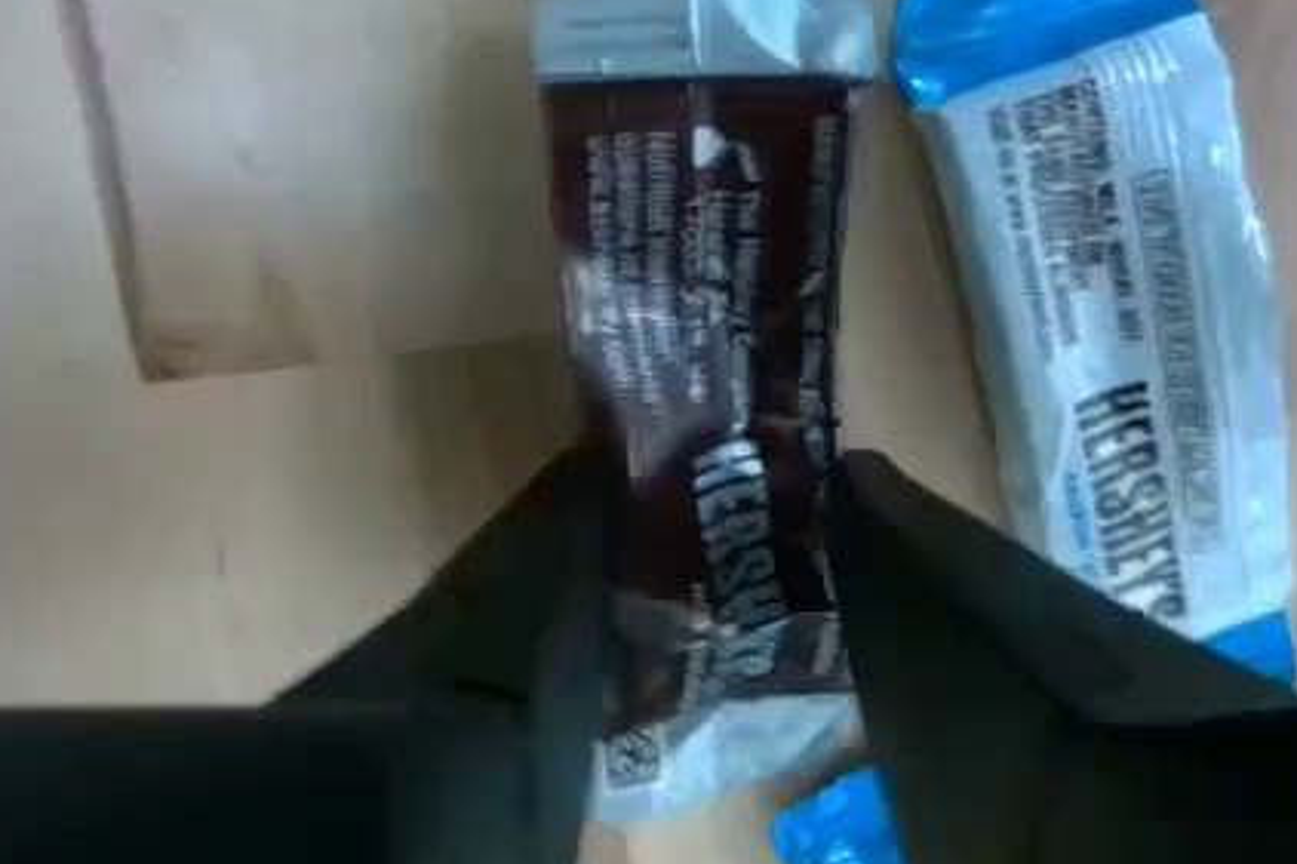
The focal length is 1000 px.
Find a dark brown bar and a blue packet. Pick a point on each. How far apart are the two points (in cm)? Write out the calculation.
Dark brown bar: at (699, 312), depth ≈ 8.3 cm
Blue packet: at (1111, 312), depth ≈ 9.8 cm
Difference across the image ≈ 4.2 cm
Depth difference = 9.8 - 8.3 = 1.5 cm
Distance = √(difference across the image² + depth difference²) = √(4.2² + 1.5²) = 4.5 cm
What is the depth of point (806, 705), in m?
0.095
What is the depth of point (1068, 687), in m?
0.061
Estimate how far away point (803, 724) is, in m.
0.096
